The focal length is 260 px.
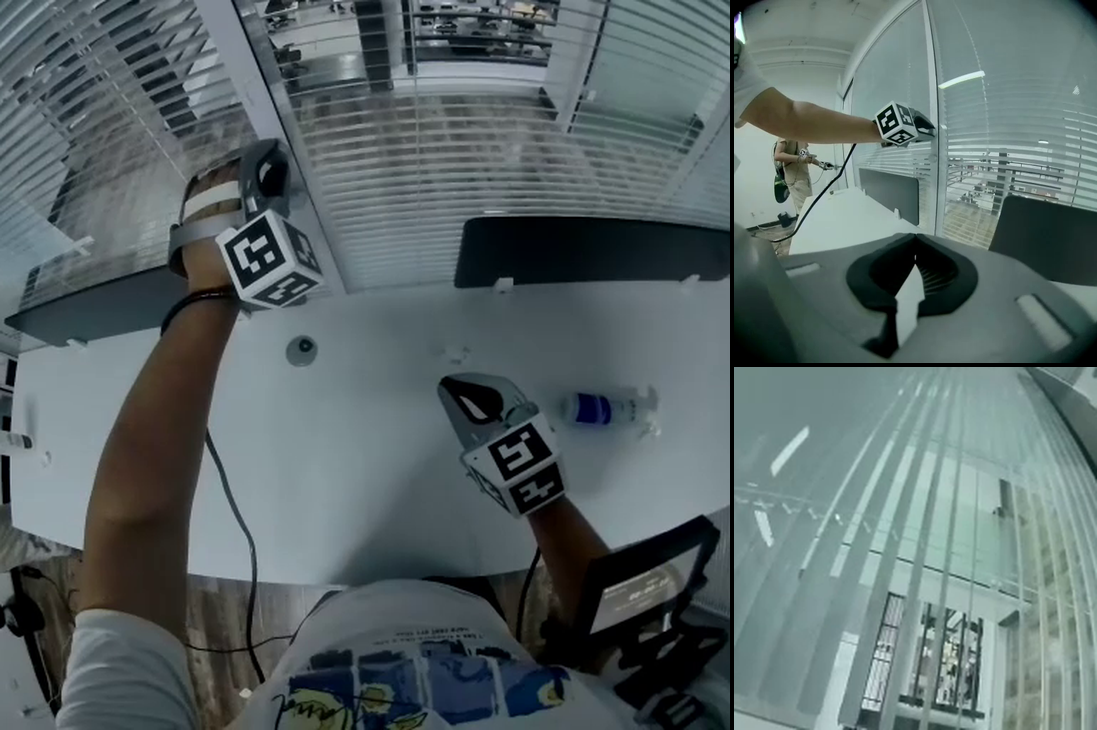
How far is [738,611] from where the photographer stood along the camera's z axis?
13.6cm

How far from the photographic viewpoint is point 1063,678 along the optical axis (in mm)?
156

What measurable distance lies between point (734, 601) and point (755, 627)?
0.080 feet

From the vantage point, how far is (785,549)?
17.4cm

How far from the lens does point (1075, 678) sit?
158mm

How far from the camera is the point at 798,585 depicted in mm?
157

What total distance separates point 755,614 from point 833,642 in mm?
51

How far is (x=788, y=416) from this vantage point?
295mm

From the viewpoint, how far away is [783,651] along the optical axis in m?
0.127

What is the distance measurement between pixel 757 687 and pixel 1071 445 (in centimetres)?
47.8

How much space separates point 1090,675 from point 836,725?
187 millimetres

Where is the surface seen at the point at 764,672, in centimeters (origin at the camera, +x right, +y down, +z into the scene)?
(-8.3, 6.1, 11.7)

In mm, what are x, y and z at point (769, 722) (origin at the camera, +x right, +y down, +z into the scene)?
(-66, 71, 87)

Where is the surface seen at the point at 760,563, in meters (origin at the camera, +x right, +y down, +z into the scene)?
(-0.102, 0.004, 0.162)

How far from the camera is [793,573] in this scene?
162mm

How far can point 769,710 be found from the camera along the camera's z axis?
0.103 m
